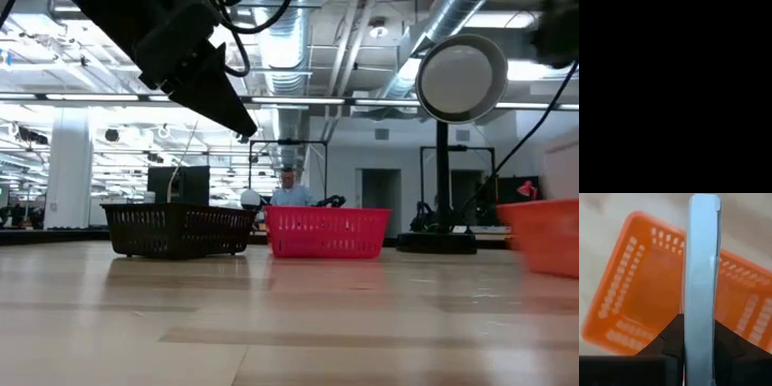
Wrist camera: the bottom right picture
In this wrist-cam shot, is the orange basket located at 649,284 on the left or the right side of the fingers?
Left.
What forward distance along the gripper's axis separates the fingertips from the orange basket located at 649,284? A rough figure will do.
The orange basket located at 649,284 is 9 centimetres ahead.
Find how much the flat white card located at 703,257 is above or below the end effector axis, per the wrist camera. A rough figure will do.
4 centimetres up in the wrist view.
